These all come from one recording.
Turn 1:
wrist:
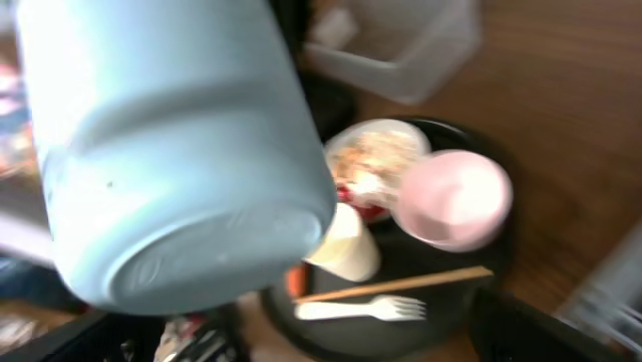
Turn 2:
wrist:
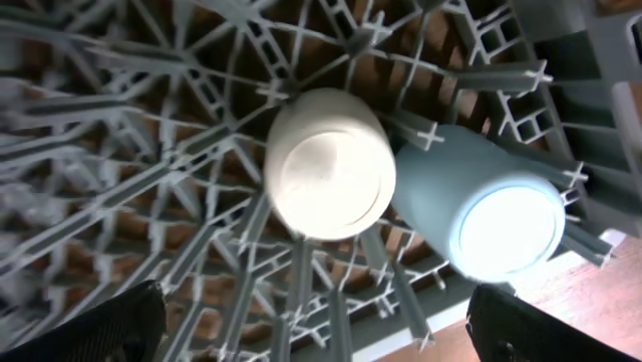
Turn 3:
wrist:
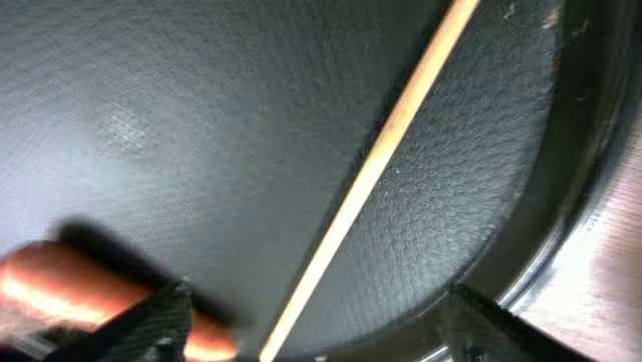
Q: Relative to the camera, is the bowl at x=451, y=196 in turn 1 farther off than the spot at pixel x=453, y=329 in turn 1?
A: Yes.
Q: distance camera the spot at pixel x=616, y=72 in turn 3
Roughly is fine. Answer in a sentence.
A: Along the camera's viewing axis, the spot at pixel x=616, y=72 in turn 3 is 10 centimetres out.
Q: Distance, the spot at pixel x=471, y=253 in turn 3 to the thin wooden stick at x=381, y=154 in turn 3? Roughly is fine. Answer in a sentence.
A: The straight-line distance between the spot at pixel x=471, y=253 in turn 3 and the thin wooden stick at x=381, y=154 in turn 3 is 6 centimetres.
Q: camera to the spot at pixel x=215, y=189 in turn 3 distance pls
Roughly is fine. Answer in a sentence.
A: Along the camera's viewing axis, the spot at pixel x=215, y=189 in turn 3 is 16 centimetres out.
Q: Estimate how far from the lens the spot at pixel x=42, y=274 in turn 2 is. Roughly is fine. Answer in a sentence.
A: The image puts the spot at pixel x=42, y=274 in turn 2 at a depth of 26 centimetres.
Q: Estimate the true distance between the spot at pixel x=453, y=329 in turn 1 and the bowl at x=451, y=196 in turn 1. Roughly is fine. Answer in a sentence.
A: Measured in 3D, the distance from the spot at pixel x=453, y=329 in turn 1 to the bowl at x=451, y=196 in turn 1 is 16 centimetres.
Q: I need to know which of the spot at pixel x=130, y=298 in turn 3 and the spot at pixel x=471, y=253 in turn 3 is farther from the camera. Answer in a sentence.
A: Of the spot at pixel x=130, y=298 in turn 3 and the spot at pixel x=471, y=253 in turn 3, the one sitting further away is the spot at pixel x=130, y=298 in turn 3.
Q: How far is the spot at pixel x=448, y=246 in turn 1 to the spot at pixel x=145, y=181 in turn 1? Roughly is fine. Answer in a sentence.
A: From the spot at pixel x=448, y=246 in turn 1 to the spot at pixel x=145, y=181 in turn 1 it is 33 centimetres.
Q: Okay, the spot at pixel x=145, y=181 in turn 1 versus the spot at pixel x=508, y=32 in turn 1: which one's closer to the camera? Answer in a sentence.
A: Between the spot at pixel x=145, y=181 in turn 1 and the spot at pixel x=508, y=32 in turn 1, the lens is nearest to the spot at pixel x=145, y=181 in turn 1.
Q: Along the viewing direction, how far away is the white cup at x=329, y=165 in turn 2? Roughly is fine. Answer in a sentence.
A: The camera is separated from the white cup at x=329, y=165 in turn 2 by 14 centimetres.
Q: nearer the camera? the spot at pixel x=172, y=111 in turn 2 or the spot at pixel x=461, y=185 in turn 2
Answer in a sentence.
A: Comparing the spot at pixel x=172, y=111 in turn 2 and the spot at pixel x=461, y=185 in turn 2, the smaller distance from the camera belongs to the spot at pixel x=461, y=185 in turn 2.
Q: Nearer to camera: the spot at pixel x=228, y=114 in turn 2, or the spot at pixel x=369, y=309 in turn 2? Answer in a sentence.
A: Looking at the spot at pixel x=228, y=114 in turn 2 and the spot at pixel x=369, y=309 in turn 2, what sits nearer the lens is the spot at pixel x=228, y=114 in turn 2.
